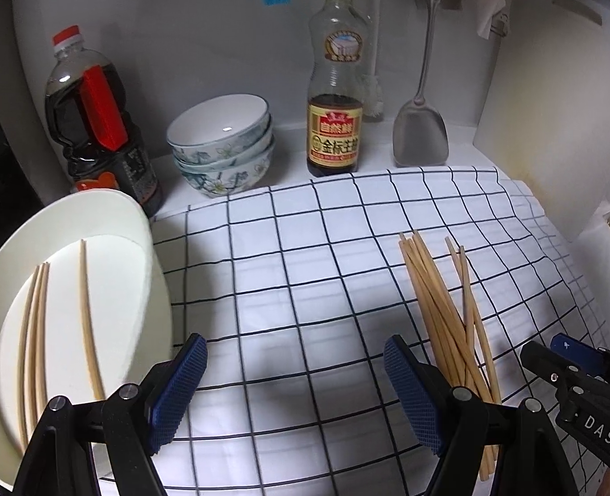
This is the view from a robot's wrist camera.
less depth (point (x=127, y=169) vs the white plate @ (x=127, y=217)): The white plate @ (x=127, y=217).
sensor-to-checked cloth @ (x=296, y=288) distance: 23.3 cm.
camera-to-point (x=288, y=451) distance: 14.6 cm.
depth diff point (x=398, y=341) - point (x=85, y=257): -12.0 cm.
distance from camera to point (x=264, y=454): 14.4 cm.
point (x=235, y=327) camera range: 20.8 cm.
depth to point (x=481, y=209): 30.5 cm.
